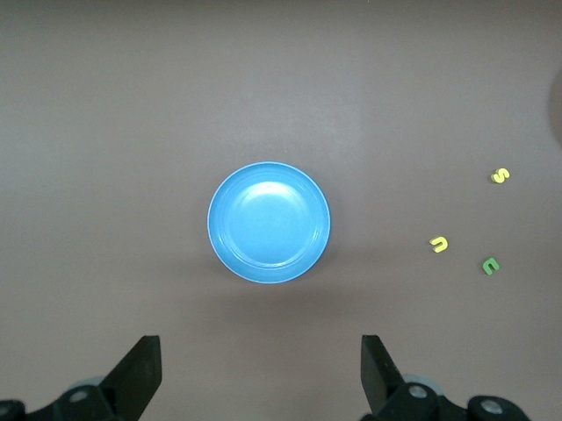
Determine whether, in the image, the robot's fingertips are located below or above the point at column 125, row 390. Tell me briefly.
The robot's fingertips appear above the point at column 125, row 390 in the image.
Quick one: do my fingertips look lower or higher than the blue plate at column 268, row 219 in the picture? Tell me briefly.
In the picture, the fingertips appear lower than the blue plate at column 268, row 219.
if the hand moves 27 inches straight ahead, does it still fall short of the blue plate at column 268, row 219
nope
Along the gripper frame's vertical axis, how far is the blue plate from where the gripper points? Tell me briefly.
0.7 inches up.
